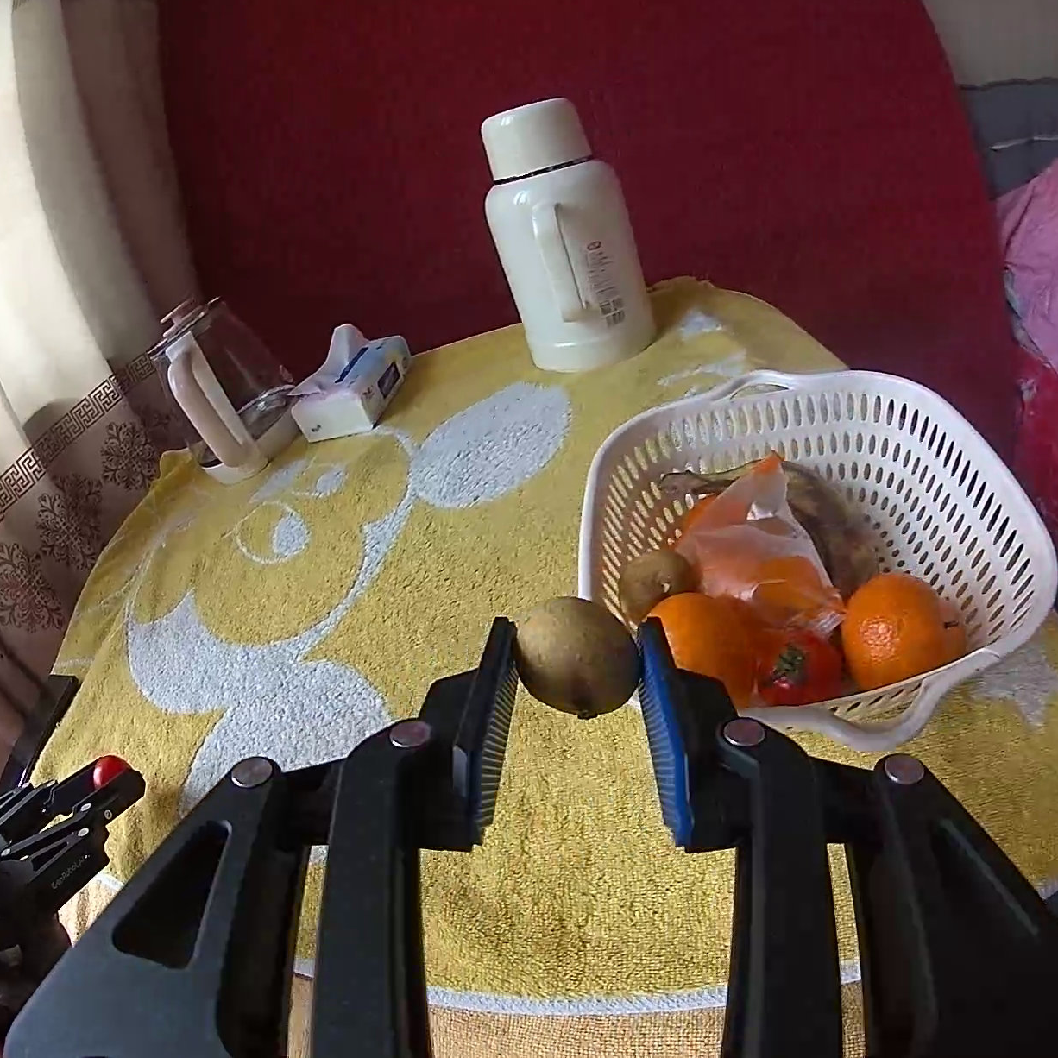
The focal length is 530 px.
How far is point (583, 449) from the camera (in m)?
0.37
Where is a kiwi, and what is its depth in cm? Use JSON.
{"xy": [576, 658], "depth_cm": 10.9}
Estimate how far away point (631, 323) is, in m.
0.45
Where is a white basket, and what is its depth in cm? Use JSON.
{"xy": [954, 522], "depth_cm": 18.2}
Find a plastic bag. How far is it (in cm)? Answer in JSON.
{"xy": [748, 549], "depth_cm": 17.8}
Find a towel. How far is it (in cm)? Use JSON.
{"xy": [287, 612], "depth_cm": 31.8}
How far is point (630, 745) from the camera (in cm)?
19.5
